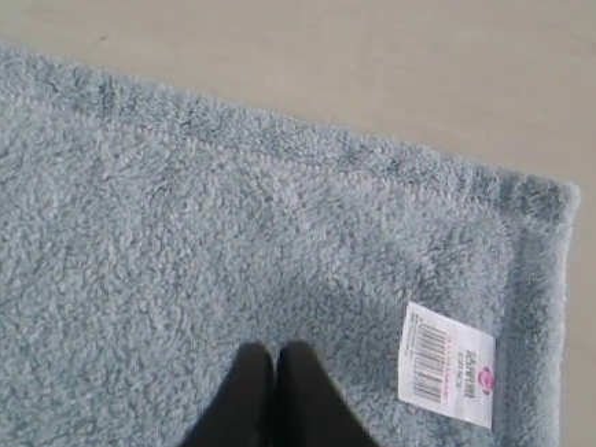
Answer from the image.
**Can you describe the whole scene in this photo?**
A fluffy blue-grey cloth with a hemmed edge lies on a plain beige surface. A white label with dark print and a pink mark is on the cloth near its right side. Two dark gripper fingers reach in from the bottom of the view.

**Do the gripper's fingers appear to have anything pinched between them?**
No, nothing can be seen pinched between the fingers.

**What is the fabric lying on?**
It is lying on a plain, light beige surface.

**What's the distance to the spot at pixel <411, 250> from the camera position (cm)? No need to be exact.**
24 cm

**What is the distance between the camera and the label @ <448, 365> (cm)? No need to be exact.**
22 cm

